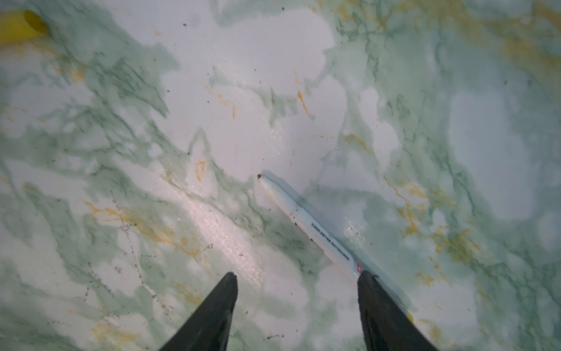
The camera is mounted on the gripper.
Sideways move to line up with the white printed pen seen at 306,224, please. In cm, please. Maybe 0.9 cm to the right.
fingertips to the white printed pen seen at 306,224, forward component along the tool axis only? In cm, please. 3.3 cm forward.
